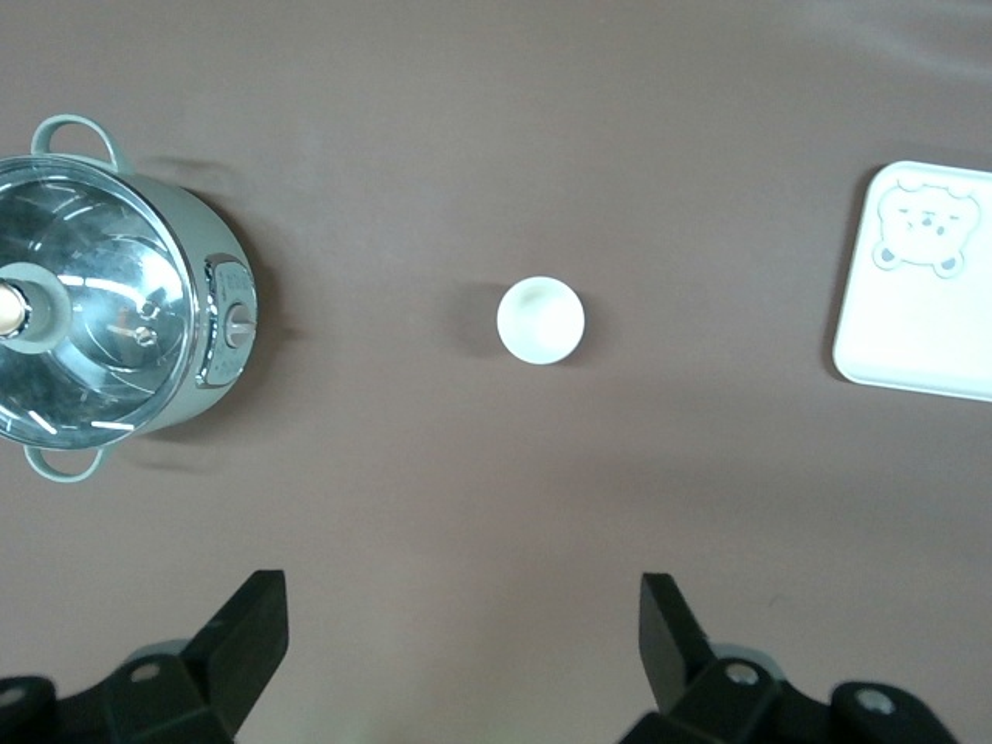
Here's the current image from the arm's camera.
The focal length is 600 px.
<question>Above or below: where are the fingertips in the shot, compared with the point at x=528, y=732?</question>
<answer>above</answer>
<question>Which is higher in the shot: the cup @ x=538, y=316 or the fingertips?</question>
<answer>the cup @ x=538, y=316</answer>
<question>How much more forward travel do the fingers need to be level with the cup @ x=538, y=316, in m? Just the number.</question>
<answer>0.395</answer>
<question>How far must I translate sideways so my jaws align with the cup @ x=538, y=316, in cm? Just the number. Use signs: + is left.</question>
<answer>-4.4</answer>
